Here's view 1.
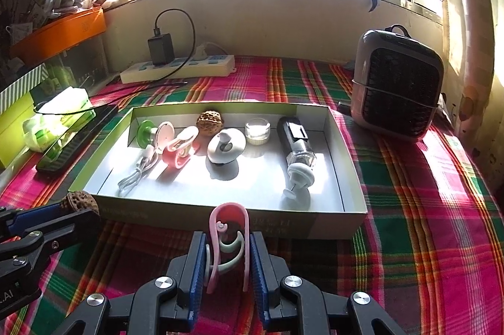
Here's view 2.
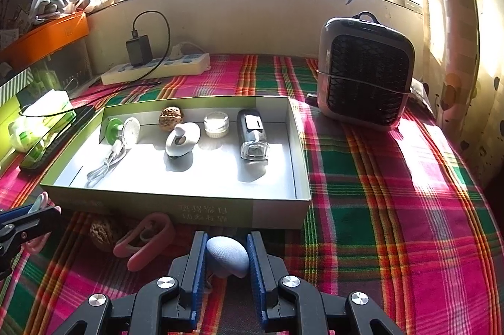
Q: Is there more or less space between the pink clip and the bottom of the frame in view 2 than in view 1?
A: less
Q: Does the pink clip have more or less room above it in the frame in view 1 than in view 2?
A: less
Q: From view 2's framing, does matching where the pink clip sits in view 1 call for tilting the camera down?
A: yes
